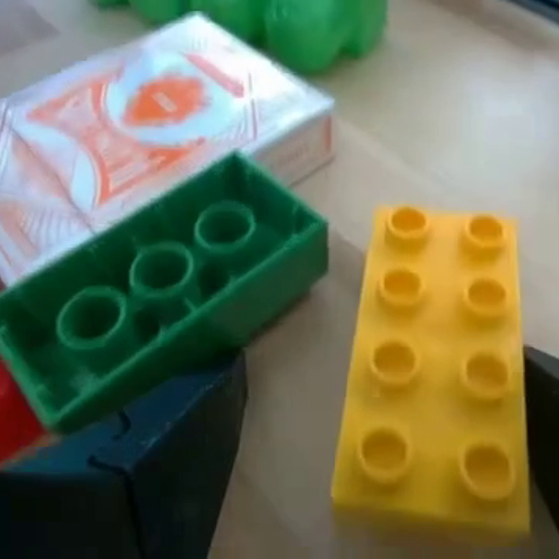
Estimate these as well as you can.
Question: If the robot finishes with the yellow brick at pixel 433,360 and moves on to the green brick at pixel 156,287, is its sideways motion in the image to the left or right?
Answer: left

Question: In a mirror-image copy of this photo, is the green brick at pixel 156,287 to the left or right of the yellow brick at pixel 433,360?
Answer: right

